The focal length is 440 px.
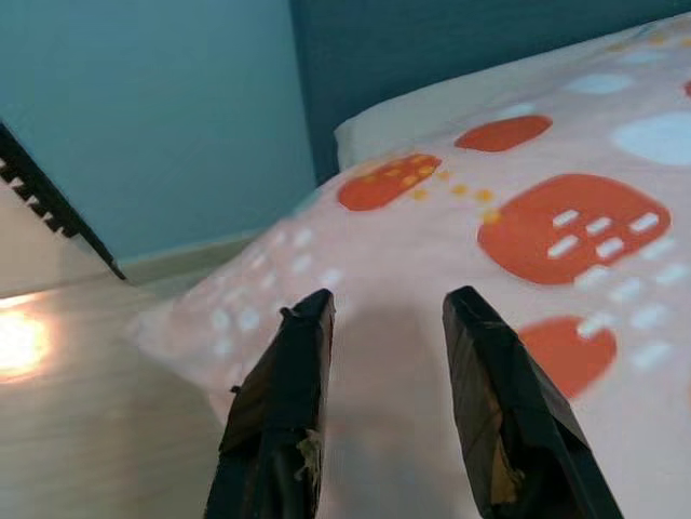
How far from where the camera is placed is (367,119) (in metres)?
0.534

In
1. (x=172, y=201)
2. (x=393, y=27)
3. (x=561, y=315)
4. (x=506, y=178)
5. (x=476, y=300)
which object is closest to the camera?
(x=476, y=300)

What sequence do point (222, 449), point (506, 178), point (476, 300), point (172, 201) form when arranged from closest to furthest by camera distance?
1. point (222, 449)
2. point (476, 300)
3. point (506, 178)
4. point (172, 201)

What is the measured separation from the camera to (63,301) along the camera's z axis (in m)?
0.897

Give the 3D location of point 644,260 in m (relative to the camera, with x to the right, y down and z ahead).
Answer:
(0.137, 0.003, 0.201)

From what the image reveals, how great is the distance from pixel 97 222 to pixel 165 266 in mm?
162

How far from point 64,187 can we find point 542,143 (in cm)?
75.3

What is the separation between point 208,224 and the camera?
844 millimetres

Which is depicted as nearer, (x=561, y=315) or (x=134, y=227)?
(x=561, y=315)

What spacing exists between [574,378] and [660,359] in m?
0.036

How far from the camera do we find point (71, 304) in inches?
35.17

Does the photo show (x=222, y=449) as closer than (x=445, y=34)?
Yes

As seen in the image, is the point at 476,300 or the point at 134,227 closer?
the point at 476,300

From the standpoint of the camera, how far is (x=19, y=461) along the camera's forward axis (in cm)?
81.8

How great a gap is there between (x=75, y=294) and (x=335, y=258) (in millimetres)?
867

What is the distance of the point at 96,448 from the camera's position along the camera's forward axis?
2.705 feet

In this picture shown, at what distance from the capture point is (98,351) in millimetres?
860

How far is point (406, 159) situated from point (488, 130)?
0.058m

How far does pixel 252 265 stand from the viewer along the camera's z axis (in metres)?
0.277

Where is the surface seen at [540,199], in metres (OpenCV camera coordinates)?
(0.102, -0.028, 0.230)

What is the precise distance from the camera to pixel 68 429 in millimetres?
829

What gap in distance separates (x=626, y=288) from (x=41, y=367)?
0.994 m

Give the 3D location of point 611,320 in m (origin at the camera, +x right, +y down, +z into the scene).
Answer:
(0.114, 0.029, 0.187)
